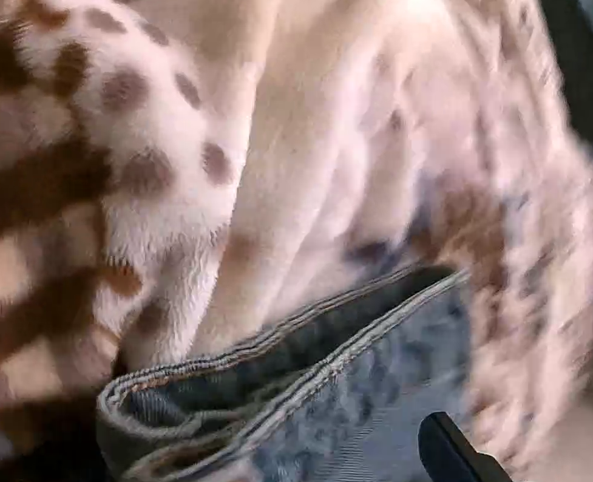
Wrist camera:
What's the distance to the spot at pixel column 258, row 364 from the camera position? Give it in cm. About 11 centimeters.
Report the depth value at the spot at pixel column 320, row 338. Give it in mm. I'd say 124 millimeters.
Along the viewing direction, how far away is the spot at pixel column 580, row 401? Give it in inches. The camera is 48 inches from the spot at pixel column 580, row 401.
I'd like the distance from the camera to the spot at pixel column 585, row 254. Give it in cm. Looks like 72 centimeters.
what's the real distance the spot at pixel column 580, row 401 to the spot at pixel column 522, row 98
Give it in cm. About 164 centimeters apart.
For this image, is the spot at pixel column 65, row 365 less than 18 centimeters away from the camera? yes
